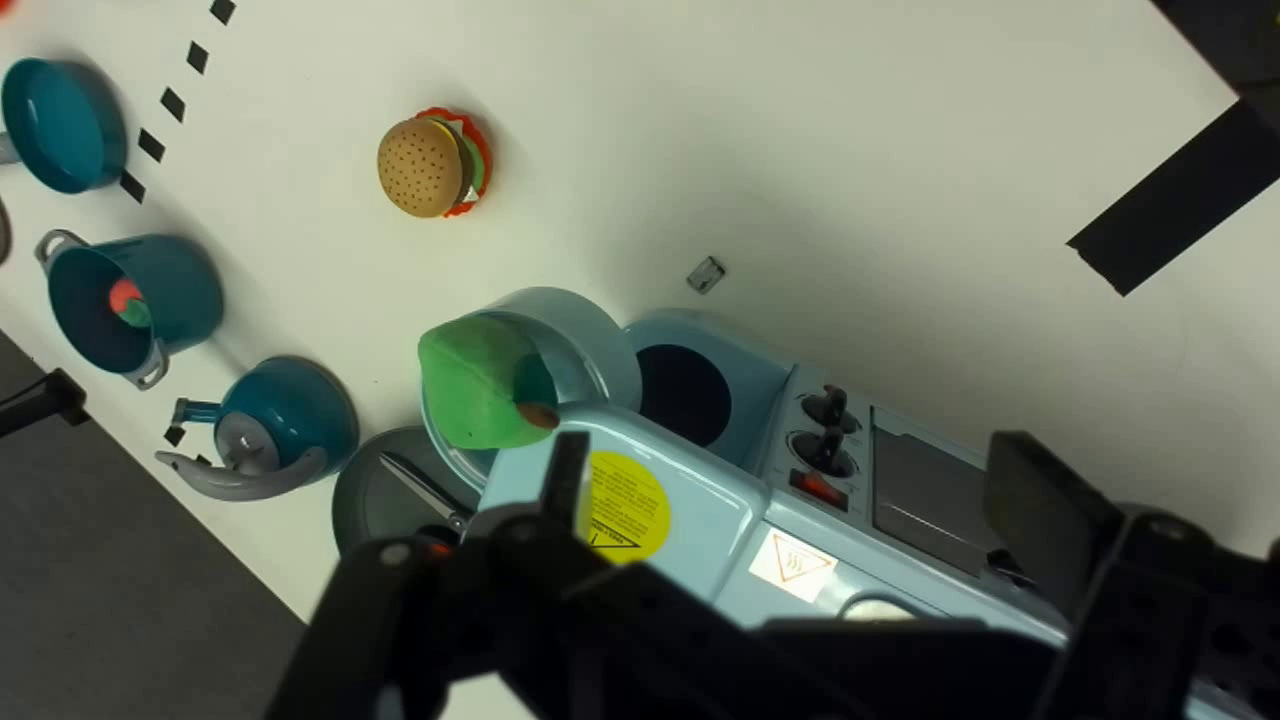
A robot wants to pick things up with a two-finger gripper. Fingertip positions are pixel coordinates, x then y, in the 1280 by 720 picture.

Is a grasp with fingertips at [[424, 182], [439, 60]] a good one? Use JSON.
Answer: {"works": false, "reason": "finger_hits_object"}

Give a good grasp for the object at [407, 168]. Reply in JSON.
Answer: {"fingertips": [[421, 101], [452, 226]]}

